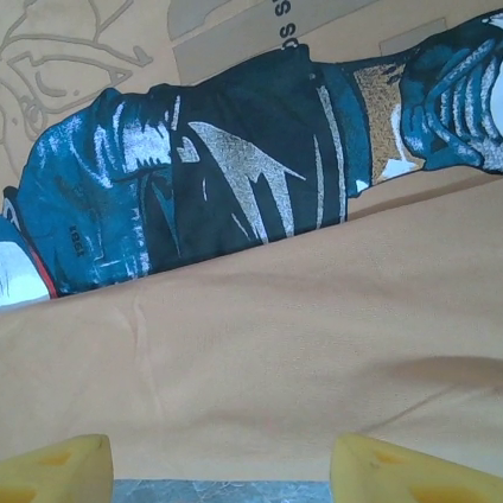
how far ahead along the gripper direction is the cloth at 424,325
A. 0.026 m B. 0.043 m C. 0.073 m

C

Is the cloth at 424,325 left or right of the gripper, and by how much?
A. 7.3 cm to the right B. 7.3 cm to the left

A

